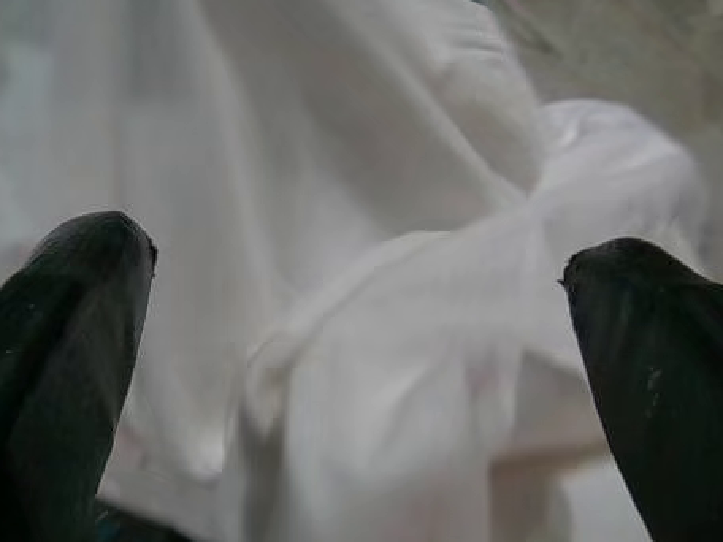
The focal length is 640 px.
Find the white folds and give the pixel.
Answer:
(340, 259)

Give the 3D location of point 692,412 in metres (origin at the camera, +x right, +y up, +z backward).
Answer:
(0.036, -0.015, -0.074)

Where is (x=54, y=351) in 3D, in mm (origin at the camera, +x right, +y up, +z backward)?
(-31, -8, -64)

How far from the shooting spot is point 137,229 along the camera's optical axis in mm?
96

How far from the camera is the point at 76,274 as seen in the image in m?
0.07

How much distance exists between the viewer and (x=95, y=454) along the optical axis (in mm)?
77

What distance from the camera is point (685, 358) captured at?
0.07m

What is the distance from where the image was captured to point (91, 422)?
75 mm

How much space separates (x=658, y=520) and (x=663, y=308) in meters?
0.03

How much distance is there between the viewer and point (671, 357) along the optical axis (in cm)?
7.6

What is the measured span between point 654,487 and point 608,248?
0.03 metres

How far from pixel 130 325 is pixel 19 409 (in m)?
0.03

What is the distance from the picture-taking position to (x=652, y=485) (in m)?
0.08

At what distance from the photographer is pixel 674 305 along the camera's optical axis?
77 mm
